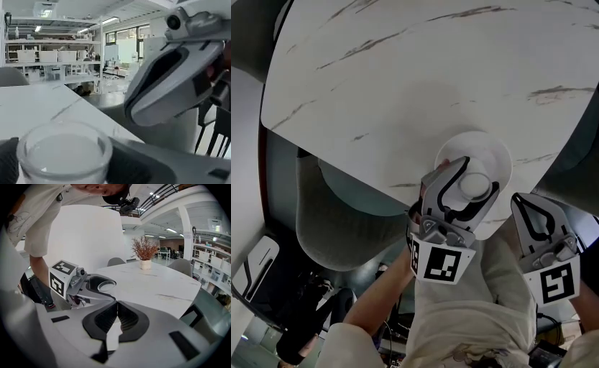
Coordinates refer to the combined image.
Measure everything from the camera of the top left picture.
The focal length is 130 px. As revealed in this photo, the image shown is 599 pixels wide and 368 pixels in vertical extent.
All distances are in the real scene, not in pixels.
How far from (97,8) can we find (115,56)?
2394mm

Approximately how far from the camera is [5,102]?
0.287 m

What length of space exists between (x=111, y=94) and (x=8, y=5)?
3.881 meters

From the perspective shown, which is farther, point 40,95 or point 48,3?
point 48,3

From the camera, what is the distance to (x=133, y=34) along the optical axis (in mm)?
5640

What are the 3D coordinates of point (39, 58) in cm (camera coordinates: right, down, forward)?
(-136.3, -61.6, 208.5)

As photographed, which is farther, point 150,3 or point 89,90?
point 150,3

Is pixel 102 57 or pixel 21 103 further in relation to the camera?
pixel 102 57

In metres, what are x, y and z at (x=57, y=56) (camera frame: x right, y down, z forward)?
(-1.033, -0.655, 2.213)

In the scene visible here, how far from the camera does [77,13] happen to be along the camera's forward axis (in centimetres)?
407.7

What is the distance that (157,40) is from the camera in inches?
180.10

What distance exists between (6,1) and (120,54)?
4926mm

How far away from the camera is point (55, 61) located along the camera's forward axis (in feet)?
7.193

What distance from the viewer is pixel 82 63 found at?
2.544 meters

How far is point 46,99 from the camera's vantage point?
0.363 m

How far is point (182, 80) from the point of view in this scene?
11.1 centimetres

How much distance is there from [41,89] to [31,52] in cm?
198.1

